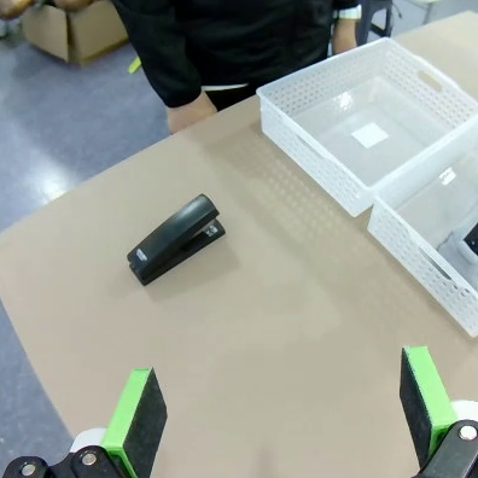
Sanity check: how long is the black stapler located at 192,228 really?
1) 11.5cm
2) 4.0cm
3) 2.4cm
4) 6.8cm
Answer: 1) 11.5cm
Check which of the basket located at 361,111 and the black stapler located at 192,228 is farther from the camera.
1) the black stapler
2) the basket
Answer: 2) the basket
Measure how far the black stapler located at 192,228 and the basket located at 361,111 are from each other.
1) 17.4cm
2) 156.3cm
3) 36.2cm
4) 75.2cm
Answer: 3) 36.2cm
